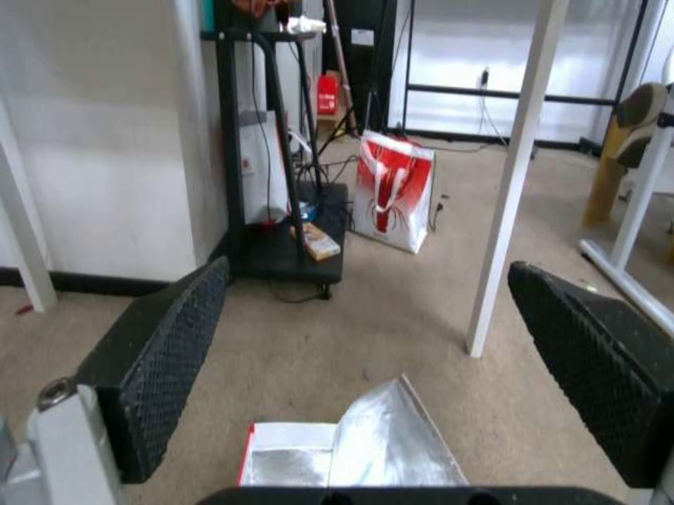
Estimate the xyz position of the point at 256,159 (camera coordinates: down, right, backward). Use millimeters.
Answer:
(-223, -257, -1062)

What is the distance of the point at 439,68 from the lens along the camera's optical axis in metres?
2.621

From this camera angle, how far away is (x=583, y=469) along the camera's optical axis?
64.8 cm

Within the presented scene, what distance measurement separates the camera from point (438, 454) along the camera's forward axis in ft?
1.168

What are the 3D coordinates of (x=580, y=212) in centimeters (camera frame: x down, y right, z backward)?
(-16.2, 125.1, -173.6)

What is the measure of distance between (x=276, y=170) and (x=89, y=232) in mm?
543

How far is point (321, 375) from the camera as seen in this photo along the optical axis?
0.820 m

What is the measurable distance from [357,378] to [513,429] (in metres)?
0.348

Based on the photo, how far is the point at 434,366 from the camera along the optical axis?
2.816 ft

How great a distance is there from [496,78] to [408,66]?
2.609 ft

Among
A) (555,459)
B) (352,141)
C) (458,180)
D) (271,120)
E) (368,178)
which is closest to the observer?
(555,459)

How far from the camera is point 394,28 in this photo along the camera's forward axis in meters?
2.474

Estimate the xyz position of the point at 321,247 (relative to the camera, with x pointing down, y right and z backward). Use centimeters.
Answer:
(-1.5, -5.5, -107.6)

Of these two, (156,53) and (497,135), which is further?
(497,135)

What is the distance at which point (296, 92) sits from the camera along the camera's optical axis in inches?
63.38

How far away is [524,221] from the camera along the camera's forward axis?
5.260ft

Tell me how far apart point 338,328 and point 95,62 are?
76.9 centimetres

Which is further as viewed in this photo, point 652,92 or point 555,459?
point 652,92

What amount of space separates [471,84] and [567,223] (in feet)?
4.482

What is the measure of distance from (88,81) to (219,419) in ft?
2.200

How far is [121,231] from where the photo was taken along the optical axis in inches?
36.68

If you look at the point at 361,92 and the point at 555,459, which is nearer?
the point at 555,459

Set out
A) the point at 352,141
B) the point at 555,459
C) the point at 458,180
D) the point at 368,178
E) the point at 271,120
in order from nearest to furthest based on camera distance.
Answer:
the point at 555,459 < the point at 271,120 < the point at 368,178 < the point at 458,180 < the point at 352,141
